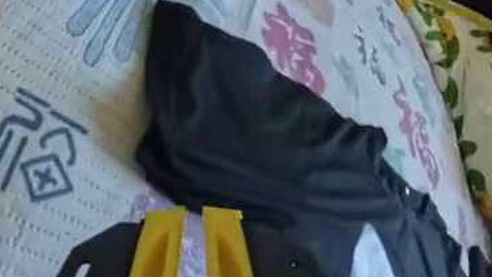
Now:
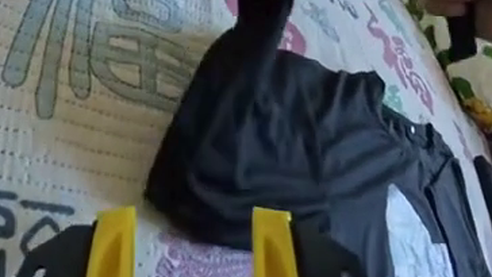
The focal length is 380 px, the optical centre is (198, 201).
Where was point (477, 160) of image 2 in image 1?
[473, 248]
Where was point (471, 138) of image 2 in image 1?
[472, 227]
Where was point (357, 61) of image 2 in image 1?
[368, 116]
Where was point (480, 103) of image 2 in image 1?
[489, 197]
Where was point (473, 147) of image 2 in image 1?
[472, 236]
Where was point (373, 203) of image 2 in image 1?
[345, 231]
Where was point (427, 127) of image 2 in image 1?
[424, 197]
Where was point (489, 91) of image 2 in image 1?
out of view
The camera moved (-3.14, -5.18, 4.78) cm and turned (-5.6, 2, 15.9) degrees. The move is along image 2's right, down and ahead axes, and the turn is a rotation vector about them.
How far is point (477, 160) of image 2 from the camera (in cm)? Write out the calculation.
Same point in image 1: (473, 248)
Lens distortion: too large to triangulate
Depth ≈ 80.7 cm
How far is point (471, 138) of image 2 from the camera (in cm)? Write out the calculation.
Same point in image 1: (472, 227)
Lens distortion: too large to triangulate
Depth ≈ 88.5 cm
